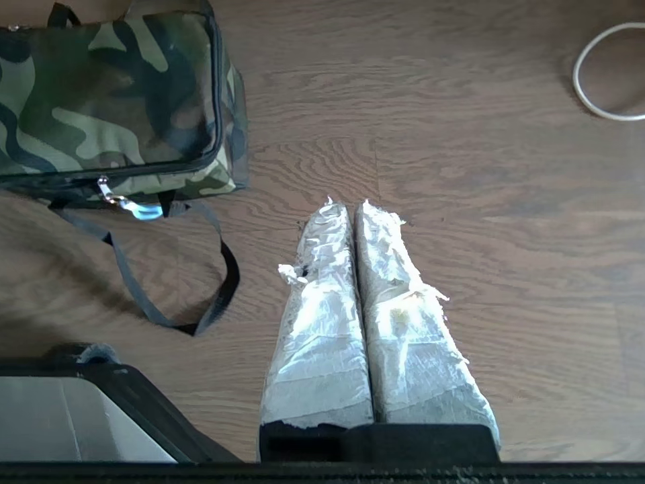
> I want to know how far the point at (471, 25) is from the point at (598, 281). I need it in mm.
432
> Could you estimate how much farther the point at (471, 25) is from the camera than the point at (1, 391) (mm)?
292
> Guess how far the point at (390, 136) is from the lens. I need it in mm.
670
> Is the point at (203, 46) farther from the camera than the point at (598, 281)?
no
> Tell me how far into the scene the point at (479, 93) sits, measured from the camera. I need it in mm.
674
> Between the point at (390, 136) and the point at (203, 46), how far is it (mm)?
299
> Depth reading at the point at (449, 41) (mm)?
687
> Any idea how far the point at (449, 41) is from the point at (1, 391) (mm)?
734
